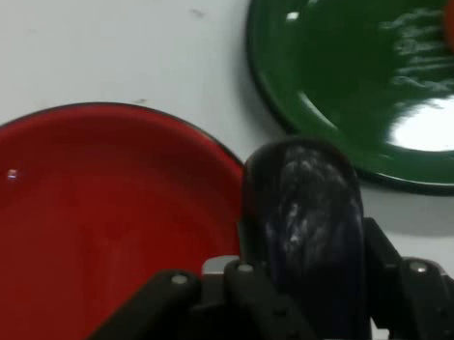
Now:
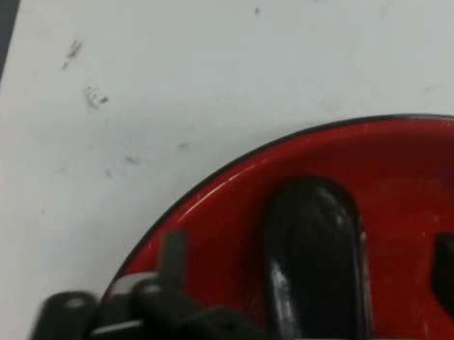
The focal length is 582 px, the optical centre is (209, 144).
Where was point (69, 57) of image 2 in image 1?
out of view
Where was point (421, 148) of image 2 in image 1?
[81, 127]
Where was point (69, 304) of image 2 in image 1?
on the gripper
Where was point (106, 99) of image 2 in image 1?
out of view
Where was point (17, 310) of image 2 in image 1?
out of view
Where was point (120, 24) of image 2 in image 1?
out of view
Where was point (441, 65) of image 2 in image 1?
[120, 69]
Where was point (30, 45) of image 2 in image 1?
out of view
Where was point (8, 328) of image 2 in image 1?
out of view
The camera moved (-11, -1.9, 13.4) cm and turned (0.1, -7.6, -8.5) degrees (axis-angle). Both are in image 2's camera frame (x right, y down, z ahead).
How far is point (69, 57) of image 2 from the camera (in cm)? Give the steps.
In image 1: out of view, so can't triangulate
Depth by eye ≈ 32.3 cm
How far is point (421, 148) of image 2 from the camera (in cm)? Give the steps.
In image 1: (81, 127)
Lens distortion: small
Corrected for the turn = (81, 127) rotated by (-0.1, 7.6, 8.5) degrees = (164, 116)
Shift in x = 164 - 421 = -257 px
Pixels from centre = 164 - 209 = -45 px
Depth = (focal length * move right - pixels from centre * move ahead) / shift = (582 * (-11) - (-45) * 13.4) / (-257) = (-6402 - (-603)) / (-257) = -5799 / (-257) = 22.6 cm
